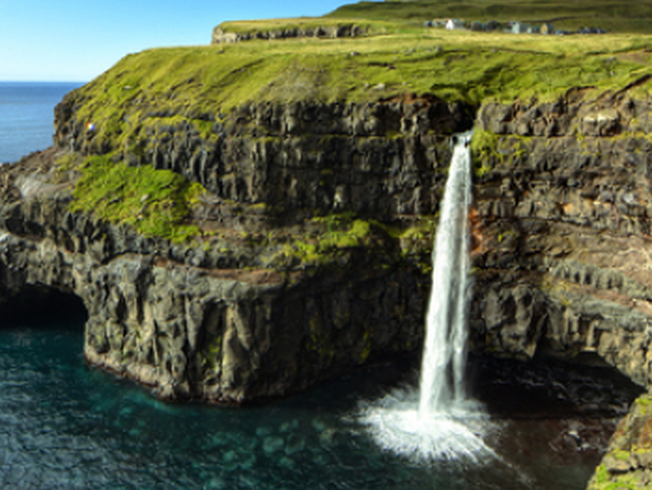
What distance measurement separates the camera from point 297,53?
68045 mm

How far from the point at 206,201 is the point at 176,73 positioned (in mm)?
22831

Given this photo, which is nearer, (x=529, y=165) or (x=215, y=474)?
(x=215, y=474)

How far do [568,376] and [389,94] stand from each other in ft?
100

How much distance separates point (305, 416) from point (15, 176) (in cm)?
4446

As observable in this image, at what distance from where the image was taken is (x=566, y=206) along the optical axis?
4908 centimetres

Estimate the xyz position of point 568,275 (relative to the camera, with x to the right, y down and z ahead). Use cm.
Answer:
(2046, 243, 4983)

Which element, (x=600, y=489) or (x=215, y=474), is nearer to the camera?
(x=600, y=489)

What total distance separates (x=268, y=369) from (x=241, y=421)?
4833 mm

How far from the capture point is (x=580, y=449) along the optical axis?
43855 mm

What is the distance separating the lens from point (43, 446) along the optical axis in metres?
44.5

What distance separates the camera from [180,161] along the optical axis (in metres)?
57.7

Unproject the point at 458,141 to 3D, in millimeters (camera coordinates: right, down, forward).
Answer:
(12012, -9628, 52349)

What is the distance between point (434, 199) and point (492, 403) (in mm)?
18167

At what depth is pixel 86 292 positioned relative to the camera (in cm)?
5603

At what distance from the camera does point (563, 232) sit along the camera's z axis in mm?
50128

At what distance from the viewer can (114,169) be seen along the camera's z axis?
197 ft

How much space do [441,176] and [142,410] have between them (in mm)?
33209

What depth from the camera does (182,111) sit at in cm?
6040

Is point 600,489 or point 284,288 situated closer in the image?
point 600,489

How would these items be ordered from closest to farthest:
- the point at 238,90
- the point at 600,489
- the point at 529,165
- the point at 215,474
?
the point at 600,489
the point at 215,474
the point at 529,165
the point at 238,90

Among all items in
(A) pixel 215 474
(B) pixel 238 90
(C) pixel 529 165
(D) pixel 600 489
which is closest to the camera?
(D) pixel 600 489

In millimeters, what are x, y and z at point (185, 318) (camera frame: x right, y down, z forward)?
(-12286, 6264, 49906)
